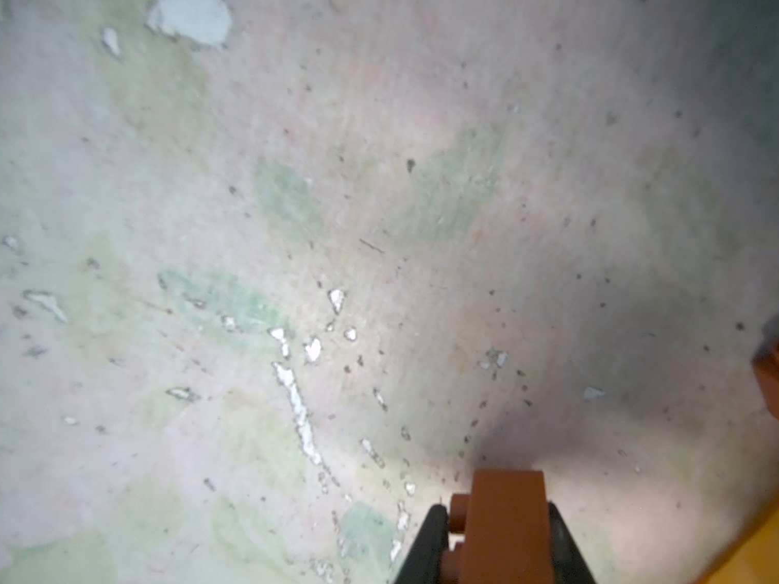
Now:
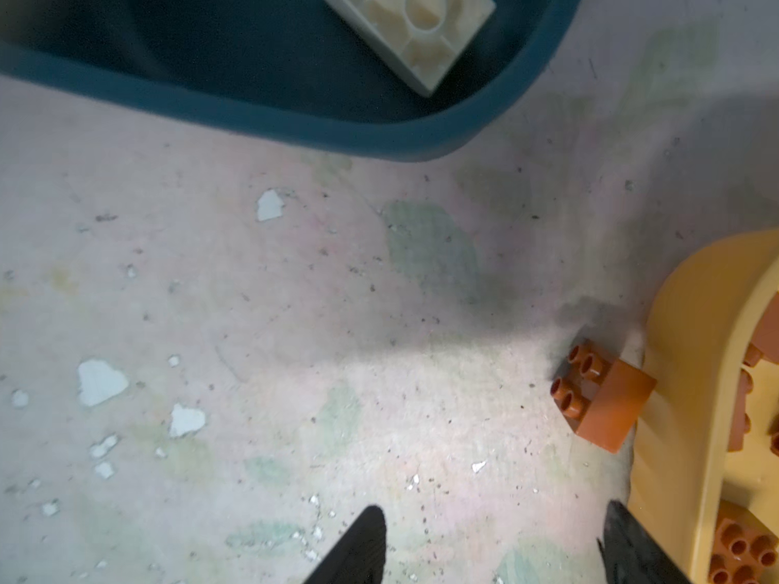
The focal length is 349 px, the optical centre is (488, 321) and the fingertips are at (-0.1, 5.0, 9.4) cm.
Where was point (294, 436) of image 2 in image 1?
[364, 171]
